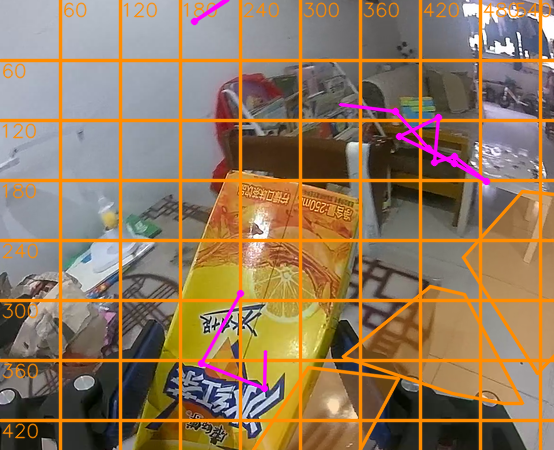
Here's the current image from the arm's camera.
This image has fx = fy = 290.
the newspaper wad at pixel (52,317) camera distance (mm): 109
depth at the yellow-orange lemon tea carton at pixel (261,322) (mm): 97
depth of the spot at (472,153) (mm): 1499
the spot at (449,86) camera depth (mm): 2312
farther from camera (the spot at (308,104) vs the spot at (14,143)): spot at (308,104)
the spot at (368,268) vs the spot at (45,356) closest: spot at (45,356)
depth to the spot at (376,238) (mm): 529
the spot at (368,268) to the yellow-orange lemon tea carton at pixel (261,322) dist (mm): 440
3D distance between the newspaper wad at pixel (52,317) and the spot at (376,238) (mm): 518
